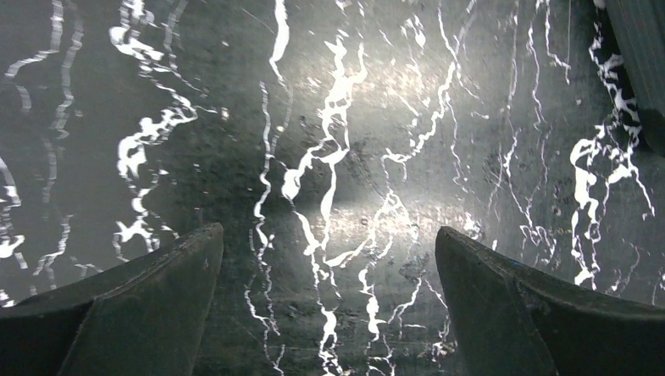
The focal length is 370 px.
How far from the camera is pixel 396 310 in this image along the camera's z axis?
0.276m

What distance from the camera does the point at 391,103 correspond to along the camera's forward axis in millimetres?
251

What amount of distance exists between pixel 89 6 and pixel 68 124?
74 millimetres

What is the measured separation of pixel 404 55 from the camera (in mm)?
247

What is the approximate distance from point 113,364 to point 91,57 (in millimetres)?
220

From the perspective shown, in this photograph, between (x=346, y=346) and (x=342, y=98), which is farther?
(x=346, y=346)

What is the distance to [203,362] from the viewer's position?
0.875 ft

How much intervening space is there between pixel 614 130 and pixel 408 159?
160 mm

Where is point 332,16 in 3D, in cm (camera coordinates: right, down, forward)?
(0.0, -11.2, 23.8)

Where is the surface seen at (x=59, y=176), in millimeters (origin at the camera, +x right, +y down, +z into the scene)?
(-178, -7, 237)

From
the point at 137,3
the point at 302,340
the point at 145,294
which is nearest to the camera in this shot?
the point at 145,294

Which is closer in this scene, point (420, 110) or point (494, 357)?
point (494, 357)

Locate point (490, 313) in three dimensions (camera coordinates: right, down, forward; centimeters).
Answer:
(4.2, 3.4, 9.7)

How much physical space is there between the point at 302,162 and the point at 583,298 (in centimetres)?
19.4

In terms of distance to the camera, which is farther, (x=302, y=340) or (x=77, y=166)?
(x=302, y=340)

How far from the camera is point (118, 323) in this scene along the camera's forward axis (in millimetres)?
77

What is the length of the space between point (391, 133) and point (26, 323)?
226 mm

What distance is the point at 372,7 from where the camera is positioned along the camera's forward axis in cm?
24.0

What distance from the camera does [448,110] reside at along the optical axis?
25.6cm

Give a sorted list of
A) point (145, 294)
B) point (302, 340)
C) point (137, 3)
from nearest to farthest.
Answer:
point (145, 294)
point (137, 3)
point (302, 340)

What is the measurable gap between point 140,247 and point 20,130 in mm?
103

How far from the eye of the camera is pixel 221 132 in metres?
0.243

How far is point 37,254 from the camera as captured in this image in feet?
0.797
